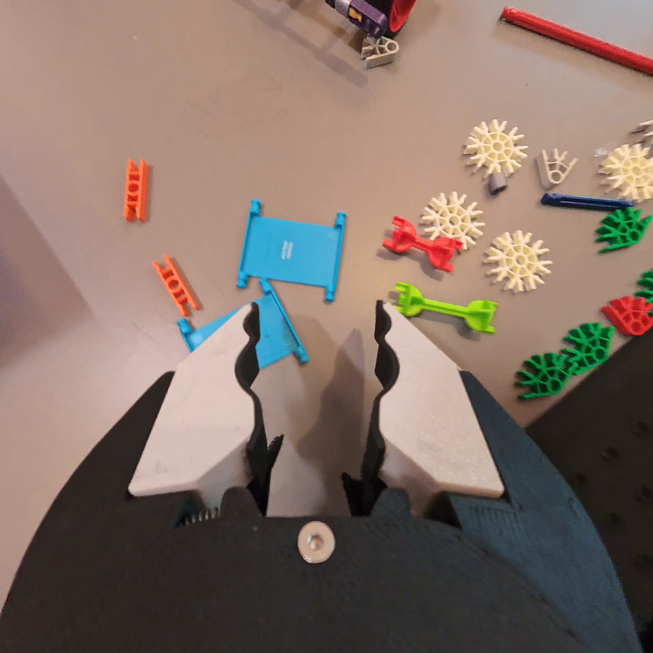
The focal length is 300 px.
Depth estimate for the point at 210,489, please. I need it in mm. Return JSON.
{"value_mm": 62}
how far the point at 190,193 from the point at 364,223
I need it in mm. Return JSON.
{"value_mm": 111}
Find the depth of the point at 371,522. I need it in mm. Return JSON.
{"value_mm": 51}
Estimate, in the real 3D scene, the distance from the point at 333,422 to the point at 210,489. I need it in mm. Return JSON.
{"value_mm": 116}
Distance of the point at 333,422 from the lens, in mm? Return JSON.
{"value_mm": 172}
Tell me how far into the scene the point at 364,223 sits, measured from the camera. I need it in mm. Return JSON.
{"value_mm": 190}
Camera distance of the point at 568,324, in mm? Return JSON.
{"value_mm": 186}
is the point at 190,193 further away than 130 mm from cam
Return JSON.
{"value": true}
